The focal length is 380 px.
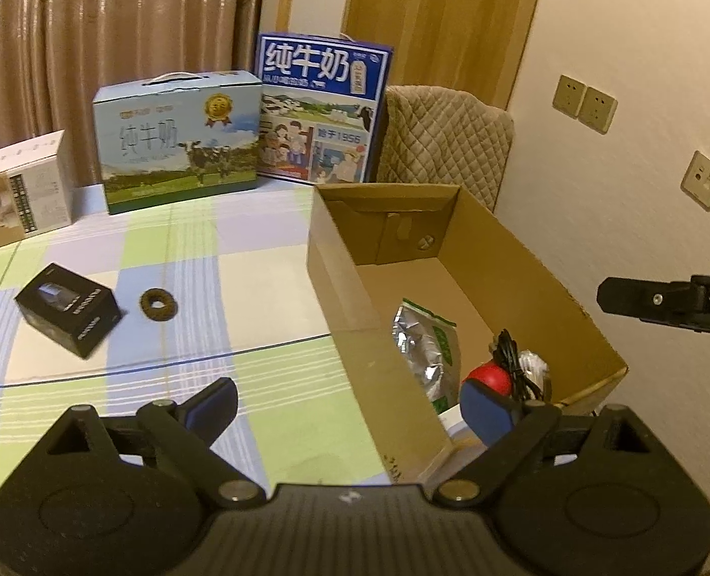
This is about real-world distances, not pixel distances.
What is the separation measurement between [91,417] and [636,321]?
905mm

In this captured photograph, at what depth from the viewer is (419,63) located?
707mm

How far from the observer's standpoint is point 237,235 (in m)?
0.545

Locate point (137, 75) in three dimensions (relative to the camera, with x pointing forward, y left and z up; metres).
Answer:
(1.114, 0.841, 0.832)

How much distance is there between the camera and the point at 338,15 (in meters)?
0.599

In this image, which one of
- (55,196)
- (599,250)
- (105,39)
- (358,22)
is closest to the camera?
(55,196)

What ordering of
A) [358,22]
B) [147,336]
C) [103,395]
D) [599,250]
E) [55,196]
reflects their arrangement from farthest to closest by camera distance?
1. [599,250]
2. [358,22]
3. [55,196]
4. [147,336]
5. [103,395]

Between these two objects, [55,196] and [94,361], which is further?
[55,196]

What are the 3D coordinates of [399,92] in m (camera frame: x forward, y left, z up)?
(0.695, -0.091, 0.400)

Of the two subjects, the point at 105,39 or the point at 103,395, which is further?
the point at 105,39

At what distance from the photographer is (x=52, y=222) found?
46.8 centimetres

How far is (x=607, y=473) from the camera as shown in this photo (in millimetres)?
55

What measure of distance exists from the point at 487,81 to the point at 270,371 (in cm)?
84.7

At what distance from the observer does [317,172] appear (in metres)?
0.673

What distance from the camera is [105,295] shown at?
0.355 m

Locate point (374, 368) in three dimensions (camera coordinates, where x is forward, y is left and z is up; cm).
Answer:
(30.8, -1.6, -6.7)

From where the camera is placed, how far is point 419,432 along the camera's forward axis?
24.1 cm

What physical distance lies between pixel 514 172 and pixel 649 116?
42.5 centimetres

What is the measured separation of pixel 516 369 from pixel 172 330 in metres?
0.372

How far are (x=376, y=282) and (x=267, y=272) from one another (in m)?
0.149

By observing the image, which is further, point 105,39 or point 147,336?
point 105,39

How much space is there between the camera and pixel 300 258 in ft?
1.733

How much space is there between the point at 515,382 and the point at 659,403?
2.023ft
